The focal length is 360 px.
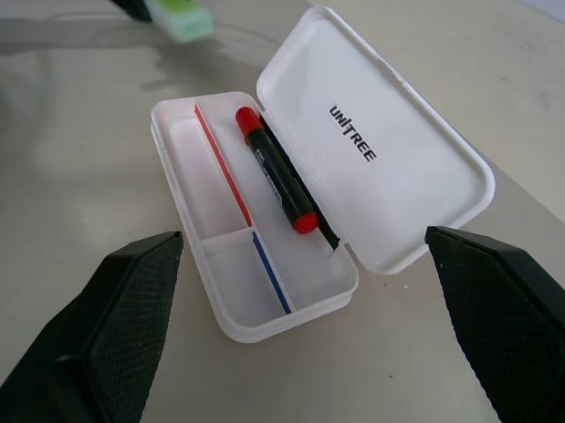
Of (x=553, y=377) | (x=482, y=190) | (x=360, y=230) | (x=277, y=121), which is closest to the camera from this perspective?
(x=553, y=377)

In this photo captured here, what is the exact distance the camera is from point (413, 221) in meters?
0.207

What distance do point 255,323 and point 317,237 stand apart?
0.074 metres

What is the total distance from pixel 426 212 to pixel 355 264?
62 millimetres

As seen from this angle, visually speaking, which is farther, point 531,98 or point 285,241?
point 531,98

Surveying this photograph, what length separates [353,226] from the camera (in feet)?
0.777

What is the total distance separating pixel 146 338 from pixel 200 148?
23.2cm

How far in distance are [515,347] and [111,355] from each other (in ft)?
0.235

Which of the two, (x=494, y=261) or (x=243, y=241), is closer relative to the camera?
(x=494, y=261)

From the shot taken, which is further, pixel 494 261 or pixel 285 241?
pixel 285 241

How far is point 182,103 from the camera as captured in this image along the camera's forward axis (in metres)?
0.297

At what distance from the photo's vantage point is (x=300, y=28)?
0.287 m

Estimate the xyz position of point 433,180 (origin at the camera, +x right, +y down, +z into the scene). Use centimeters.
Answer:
(8.4, -1.7, 20.2)

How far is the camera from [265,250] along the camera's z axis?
0.230 m

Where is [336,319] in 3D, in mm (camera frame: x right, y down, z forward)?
(32, 64, 215)

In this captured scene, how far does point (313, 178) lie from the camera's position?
0.263 meters

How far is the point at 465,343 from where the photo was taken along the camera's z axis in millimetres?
83

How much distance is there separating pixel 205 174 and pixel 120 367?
22.1 cm

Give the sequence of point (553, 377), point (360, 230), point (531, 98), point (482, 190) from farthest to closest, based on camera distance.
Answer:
point (531, 98) > point (360, 230) > point (482, 190) > point (553, 377)

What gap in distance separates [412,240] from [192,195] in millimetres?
152

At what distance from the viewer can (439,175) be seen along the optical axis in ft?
0.658

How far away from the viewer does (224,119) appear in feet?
1.026

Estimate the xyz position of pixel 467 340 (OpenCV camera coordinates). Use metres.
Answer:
(0.042, 0.029, 0.081)
